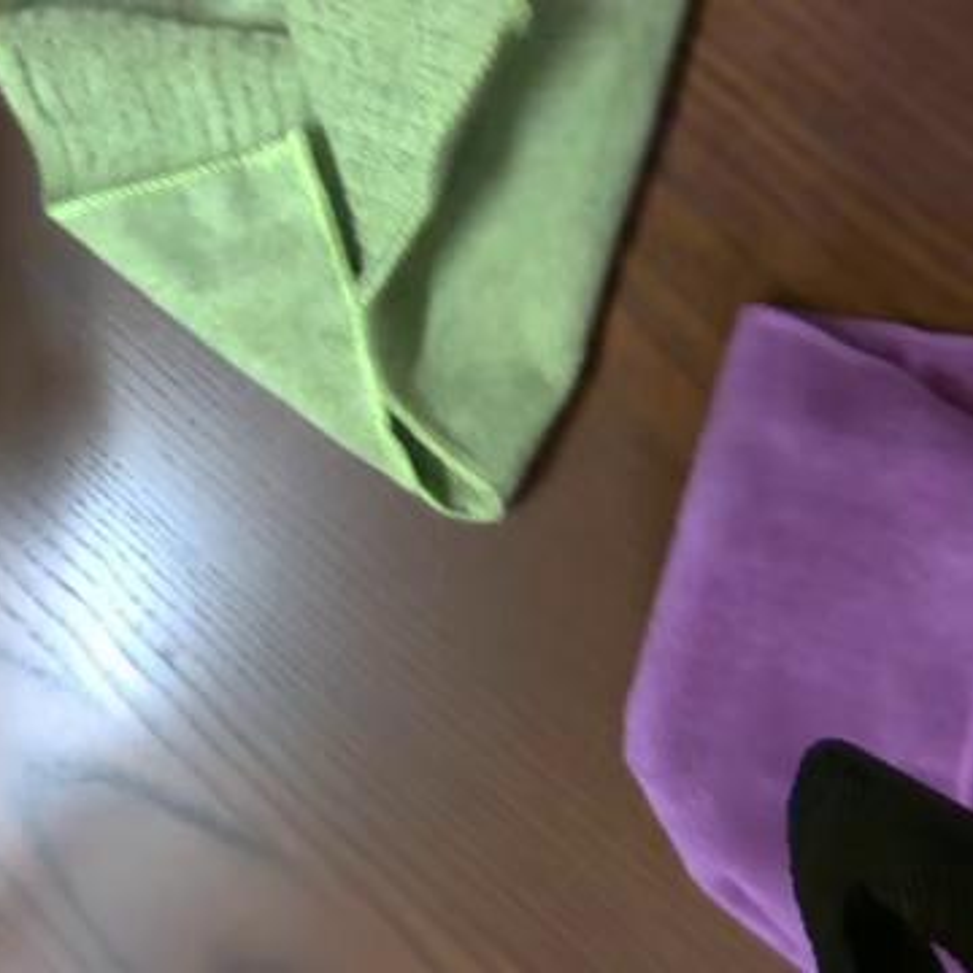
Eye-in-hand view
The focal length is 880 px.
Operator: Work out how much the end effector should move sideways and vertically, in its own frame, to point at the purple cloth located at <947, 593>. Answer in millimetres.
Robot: 154 millimetres right / 50 millimetres down
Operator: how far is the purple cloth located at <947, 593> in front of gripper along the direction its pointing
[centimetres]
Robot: 12.5 centimetres
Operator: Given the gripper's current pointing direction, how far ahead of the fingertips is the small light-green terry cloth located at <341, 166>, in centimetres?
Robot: 17.8 centimetres
